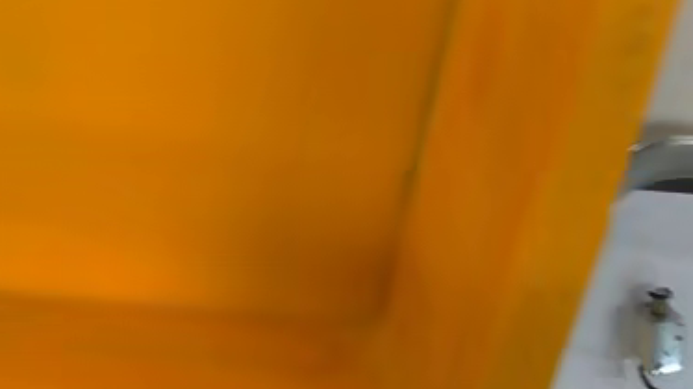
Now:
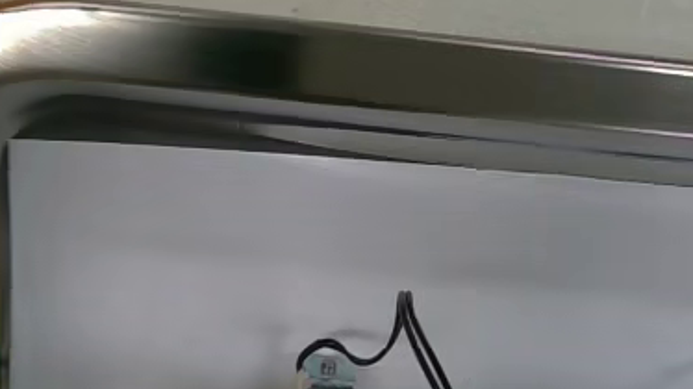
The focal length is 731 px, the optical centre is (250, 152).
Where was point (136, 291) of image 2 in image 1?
[620, 273]
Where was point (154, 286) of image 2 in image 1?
[632, 270]
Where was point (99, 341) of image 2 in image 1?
[591, 301]
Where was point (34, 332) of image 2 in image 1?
hidden
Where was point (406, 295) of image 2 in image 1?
out of view
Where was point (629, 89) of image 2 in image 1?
out of view
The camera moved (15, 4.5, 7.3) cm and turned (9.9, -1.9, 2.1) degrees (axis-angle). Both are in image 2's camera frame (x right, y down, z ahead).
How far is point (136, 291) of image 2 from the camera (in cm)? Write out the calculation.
In image 1: (620, 273)
Lens distortion: small
Without the rotation = (620, 273) rotated by (-9.9, 1.9, -2.1) degrees = (675, 396)
Disparity in x = 675 - 136 = 539 px
Pixels from centre = 675 - 250 = 425 px
Depth = (focal length · move right - pixels from centre · move ahead) / disparity = (731 · 15 - 425 · 7.3) / 539 = (10965 - 3102.5) / 539 = 7862.5 / 539 = 14.6 cm
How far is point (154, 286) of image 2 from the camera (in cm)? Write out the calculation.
In image 1: (632, 270)
Lens distortion: small
Without the rotation = (632, 270) rotated by (-9.9, 1.9, -2.1) degrees = (688, 392)
Disparity in x = 688 - 154 = 534 px
Pixels from centre = 688 - 250 = 438 px
Depth = (focal length · move right - pixels from centre · move ahead) / disparity = (731 · 15 - 438 · 7.3) / 534 = (10965 - 3197.4) / 534 = 7767.6 / 534 = 14.5 cm
